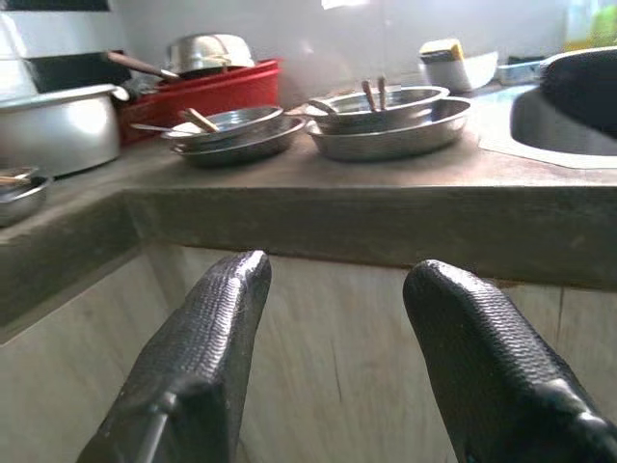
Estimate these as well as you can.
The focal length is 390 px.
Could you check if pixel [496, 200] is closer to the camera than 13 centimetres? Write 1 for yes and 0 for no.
0
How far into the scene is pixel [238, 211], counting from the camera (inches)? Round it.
It's 16 inches away.
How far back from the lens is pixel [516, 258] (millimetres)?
Depth: 305 millimetres.
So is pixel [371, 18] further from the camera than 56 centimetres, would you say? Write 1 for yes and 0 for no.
1
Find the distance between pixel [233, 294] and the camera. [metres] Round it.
0.07 metres or so.
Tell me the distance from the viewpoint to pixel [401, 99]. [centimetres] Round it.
I'd estimate 48 centimetres.
